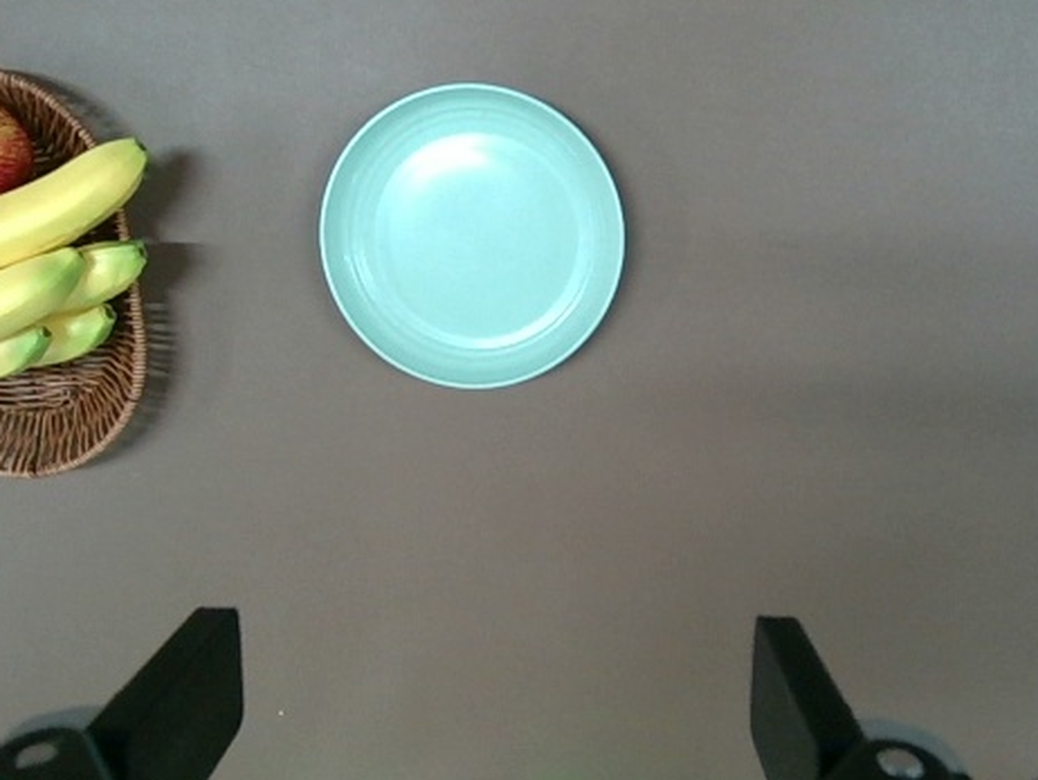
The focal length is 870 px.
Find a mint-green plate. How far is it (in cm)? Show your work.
Location: (472, 237)
Edges: (320, 236), (625, 236)
Size in pixels = 625 - 320 = 305 px
Physical size ≈ 19.9 cm
Depth = focal length * physical size / size in pixels = 870 * 19.9 / 305 = 56.8 cm
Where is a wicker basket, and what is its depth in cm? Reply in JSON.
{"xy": [21, 428], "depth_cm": 61.8}
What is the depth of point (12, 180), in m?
0.54
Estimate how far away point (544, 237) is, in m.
0.58
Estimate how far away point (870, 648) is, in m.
0.65
